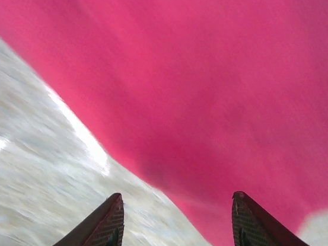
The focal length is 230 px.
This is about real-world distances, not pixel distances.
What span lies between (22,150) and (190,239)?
0.416 feet

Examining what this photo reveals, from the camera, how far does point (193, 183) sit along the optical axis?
0.484ft

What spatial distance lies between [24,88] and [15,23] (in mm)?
31

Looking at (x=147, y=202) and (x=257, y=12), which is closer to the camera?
(x=257, y=12)

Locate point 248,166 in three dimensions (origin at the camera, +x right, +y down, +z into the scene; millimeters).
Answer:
(52, 27, 142)

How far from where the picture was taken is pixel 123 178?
0.15 metres

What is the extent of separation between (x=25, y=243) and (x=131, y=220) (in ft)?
0.26

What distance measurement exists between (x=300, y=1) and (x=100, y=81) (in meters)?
0.10

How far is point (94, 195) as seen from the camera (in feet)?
0.50

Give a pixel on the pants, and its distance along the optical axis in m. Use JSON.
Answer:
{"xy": [218, 65], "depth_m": 0.116}

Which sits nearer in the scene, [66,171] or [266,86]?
[266,86]

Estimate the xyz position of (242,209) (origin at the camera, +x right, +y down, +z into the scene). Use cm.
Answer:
(2.7, 3.0, 8.0)

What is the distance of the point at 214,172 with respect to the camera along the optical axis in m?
0.14

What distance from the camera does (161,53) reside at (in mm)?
114

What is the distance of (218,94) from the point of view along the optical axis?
12.3 cm

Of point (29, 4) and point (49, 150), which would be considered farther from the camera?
point (49, 150)

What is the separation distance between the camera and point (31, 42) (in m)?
0.11

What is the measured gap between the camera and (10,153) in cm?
13.7
